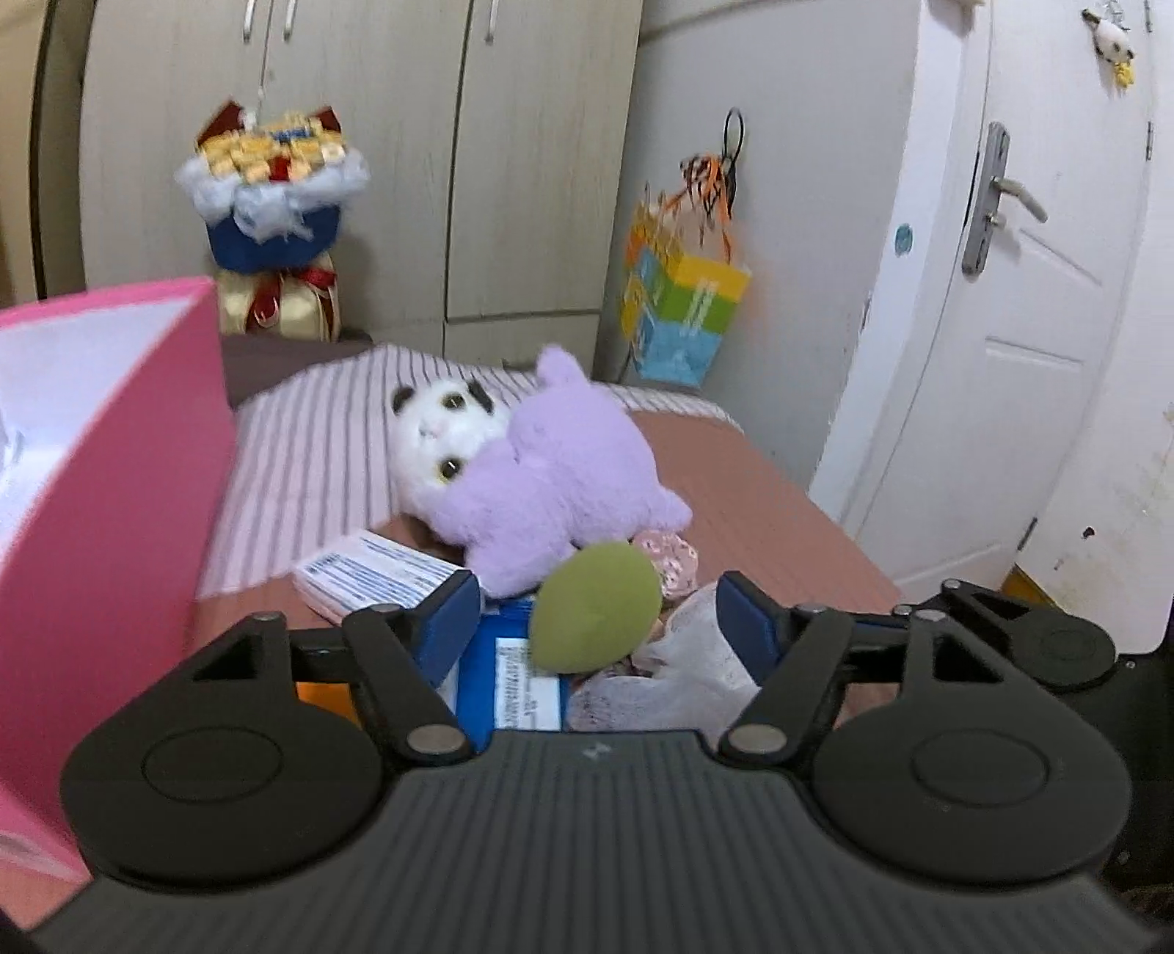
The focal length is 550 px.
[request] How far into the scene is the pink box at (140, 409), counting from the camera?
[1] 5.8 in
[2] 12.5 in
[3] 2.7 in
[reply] 1
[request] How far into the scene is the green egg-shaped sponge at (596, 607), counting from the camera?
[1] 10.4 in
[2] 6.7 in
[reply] 2
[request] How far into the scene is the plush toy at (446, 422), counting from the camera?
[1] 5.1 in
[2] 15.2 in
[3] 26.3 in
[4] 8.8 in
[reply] 4
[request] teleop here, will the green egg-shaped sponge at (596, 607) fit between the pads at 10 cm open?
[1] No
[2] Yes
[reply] 2
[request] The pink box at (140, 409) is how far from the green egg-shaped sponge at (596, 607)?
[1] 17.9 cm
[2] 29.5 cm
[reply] 1
